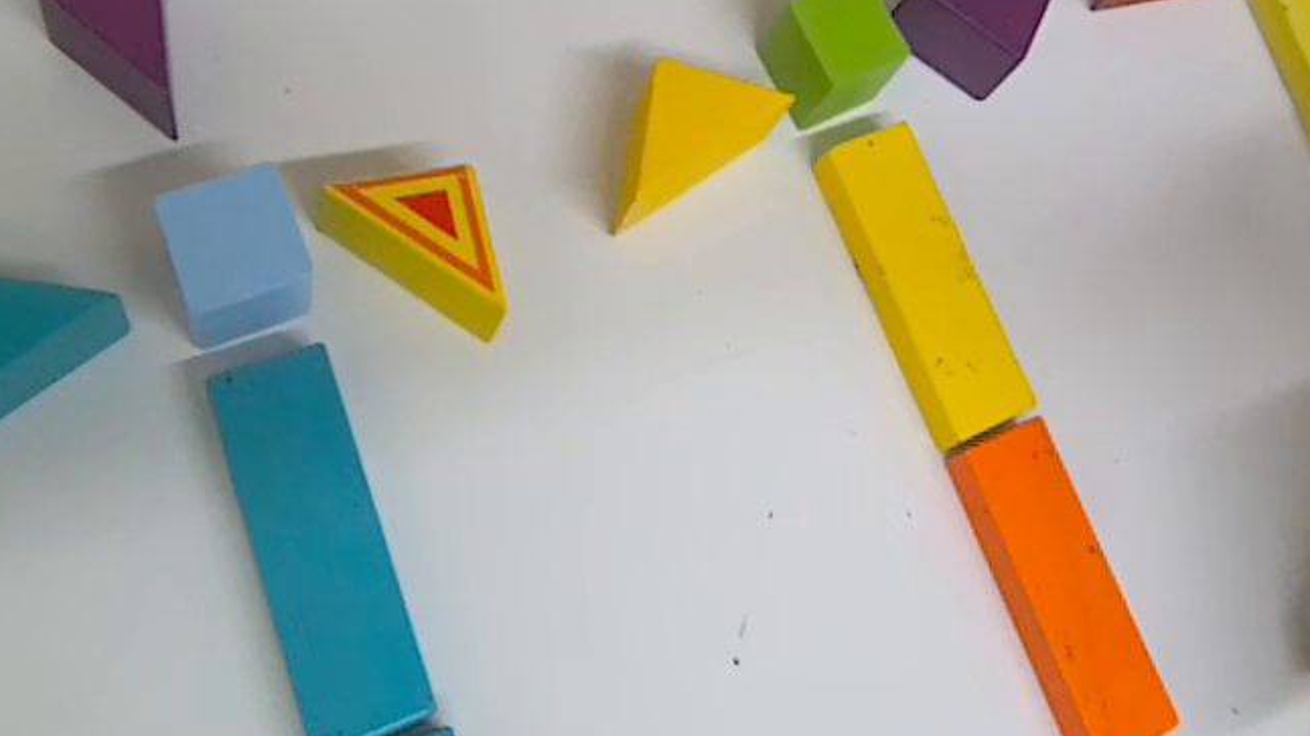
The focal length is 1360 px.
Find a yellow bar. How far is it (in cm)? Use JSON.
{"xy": [911, 258], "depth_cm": 40.1}
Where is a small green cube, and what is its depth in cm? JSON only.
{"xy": [830, 55], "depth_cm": 39.6}
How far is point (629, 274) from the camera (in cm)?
38.4
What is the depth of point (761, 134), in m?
0.394
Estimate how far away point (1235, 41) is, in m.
0.488
